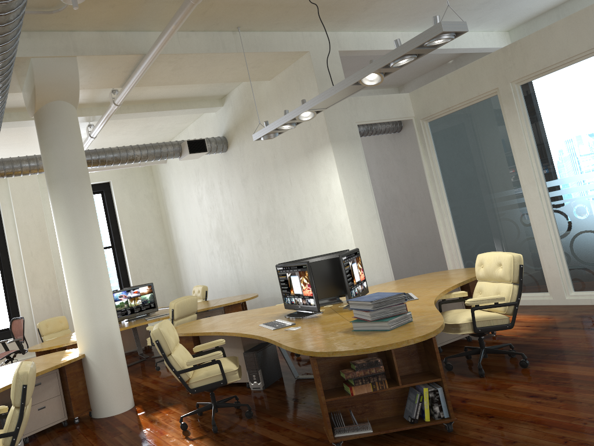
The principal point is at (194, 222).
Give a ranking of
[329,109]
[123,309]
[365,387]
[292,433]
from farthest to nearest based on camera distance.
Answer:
[123,309] → [329,109] → [292,433] → [365,387]

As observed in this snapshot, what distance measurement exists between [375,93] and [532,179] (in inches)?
215

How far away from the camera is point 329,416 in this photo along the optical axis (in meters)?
3.86

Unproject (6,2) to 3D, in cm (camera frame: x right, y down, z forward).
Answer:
(-116, -137, 319)

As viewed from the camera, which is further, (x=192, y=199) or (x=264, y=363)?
(x=192, y=199)

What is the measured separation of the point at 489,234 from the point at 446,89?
2199mm

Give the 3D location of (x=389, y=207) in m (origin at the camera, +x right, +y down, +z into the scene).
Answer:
(4.81, -0.39, 12.66)

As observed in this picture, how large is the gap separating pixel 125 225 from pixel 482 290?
938cm

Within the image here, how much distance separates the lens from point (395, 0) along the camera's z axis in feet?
23.1

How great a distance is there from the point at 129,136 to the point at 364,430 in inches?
339

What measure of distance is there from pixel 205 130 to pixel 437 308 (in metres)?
6.29

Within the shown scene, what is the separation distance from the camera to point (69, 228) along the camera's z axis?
19.6ft

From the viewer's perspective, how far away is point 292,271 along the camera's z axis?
5.38 m

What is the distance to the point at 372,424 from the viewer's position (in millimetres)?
3754

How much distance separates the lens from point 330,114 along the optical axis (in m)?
7.43

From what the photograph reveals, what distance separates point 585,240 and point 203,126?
676cm

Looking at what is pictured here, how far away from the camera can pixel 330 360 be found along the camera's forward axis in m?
3.88

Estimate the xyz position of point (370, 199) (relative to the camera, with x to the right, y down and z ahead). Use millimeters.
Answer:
(2577, -343, 7500)

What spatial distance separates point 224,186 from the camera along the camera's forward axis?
1032 cm

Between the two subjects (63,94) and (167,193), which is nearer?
(63,94)

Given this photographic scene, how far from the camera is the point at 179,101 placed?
31.2ft

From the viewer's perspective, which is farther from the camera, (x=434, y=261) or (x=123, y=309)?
(x=434, y=261)

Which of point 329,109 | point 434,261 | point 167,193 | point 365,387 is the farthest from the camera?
point 167,193
